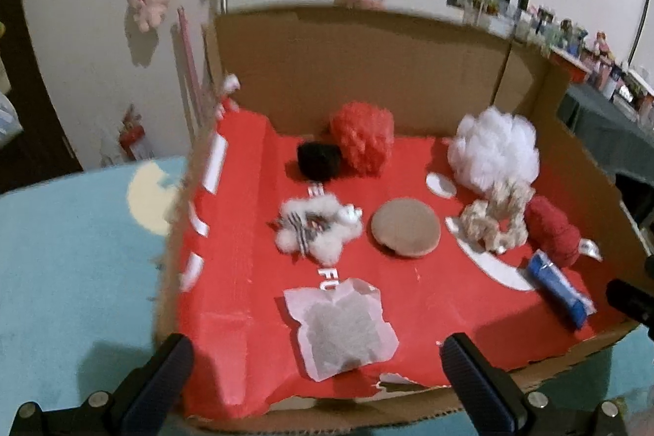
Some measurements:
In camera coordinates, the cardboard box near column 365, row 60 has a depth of 231 millimeters.
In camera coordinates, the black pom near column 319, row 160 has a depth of 231 millimeters.
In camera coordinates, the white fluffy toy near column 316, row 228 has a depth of 209 millimeters.
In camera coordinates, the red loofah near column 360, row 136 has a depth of 225 millimeters.
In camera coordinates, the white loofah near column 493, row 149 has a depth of 220 millimeters.
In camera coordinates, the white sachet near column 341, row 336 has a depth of 166 millimeters.
